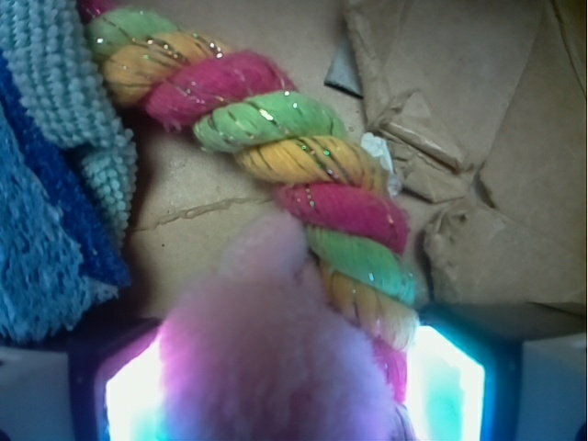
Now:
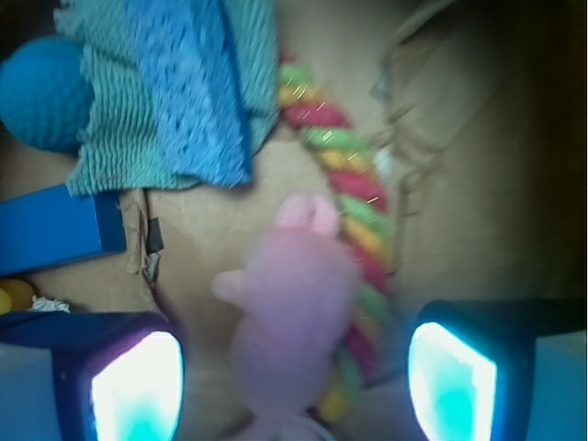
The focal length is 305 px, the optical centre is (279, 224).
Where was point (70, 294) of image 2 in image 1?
out of view
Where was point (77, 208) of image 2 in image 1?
out of view
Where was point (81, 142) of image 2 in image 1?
out of view
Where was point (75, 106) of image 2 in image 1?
out of view
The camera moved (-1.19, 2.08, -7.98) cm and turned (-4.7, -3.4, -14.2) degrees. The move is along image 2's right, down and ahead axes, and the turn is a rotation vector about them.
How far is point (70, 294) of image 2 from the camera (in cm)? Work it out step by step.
Same point in image 1: out of view, so can't triangulate
Depth by eye ≈ 12.1 cm
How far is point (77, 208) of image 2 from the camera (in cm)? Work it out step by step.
Same point in image 1: out of view, so can't triangulate
Depth by eye ≈ 10.8 cm
